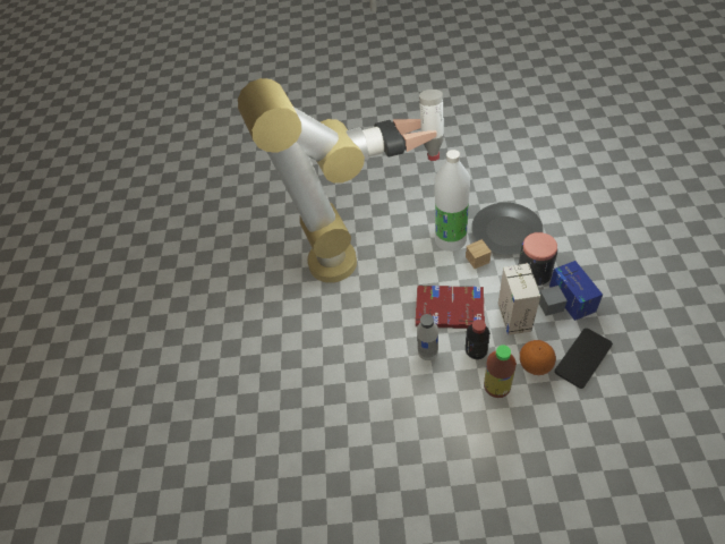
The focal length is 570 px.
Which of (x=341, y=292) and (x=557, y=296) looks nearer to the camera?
(x=557, y=296)

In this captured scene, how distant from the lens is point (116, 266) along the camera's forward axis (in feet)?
5.45

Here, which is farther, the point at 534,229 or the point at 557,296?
the point at 534,229

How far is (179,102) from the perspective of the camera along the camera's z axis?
7.006ft

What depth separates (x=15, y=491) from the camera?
1.28m

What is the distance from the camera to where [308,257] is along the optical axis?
1.56 metres

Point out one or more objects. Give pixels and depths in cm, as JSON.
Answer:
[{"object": "bottle", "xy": [432, 120], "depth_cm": 131.5}, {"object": "plate", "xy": [505, 227], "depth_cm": 159.0}, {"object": "jar", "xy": [539, 256], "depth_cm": 137.3}]

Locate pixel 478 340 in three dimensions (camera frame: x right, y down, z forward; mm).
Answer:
(265, 157, 1291)

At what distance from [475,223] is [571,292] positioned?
0.35 metres

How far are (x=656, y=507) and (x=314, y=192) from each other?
96.9 cm

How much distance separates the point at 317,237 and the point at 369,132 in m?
0.28

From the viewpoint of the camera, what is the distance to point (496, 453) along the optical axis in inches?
47.84

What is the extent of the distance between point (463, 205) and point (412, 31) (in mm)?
1151

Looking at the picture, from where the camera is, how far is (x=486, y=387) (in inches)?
50.59

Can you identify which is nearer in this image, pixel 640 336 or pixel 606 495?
pixel 606 495

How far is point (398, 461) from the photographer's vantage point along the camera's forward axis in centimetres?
122.7

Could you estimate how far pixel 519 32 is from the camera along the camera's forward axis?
2.18m

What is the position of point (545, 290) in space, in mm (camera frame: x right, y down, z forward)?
(452, 46, 1396)
